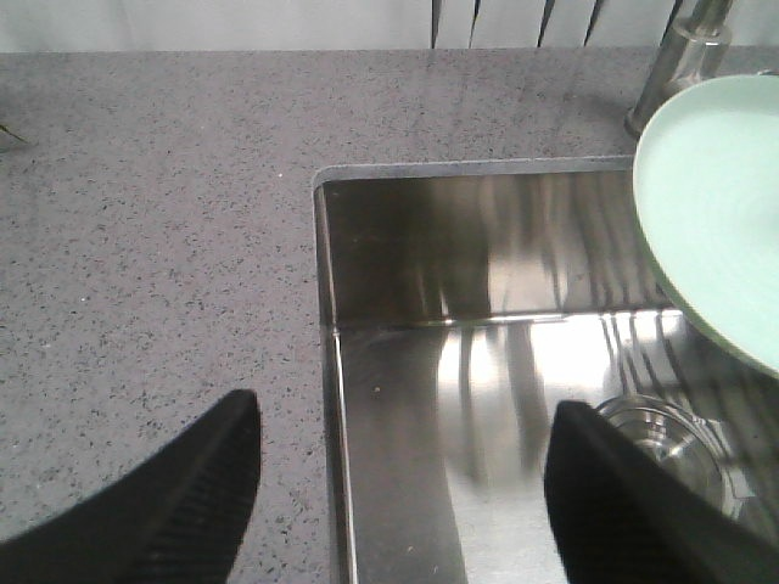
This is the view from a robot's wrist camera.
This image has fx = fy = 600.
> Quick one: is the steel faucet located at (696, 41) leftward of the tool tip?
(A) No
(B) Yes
A
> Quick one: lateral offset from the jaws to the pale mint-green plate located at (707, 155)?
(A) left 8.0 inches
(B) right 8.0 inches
B
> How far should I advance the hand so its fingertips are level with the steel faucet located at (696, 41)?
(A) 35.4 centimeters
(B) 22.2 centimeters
A
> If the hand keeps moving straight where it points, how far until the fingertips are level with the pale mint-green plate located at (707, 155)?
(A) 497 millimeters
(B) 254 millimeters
B
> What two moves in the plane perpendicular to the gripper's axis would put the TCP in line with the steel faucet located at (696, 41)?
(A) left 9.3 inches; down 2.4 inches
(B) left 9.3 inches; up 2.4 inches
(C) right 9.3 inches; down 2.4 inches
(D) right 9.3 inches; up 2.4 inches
D
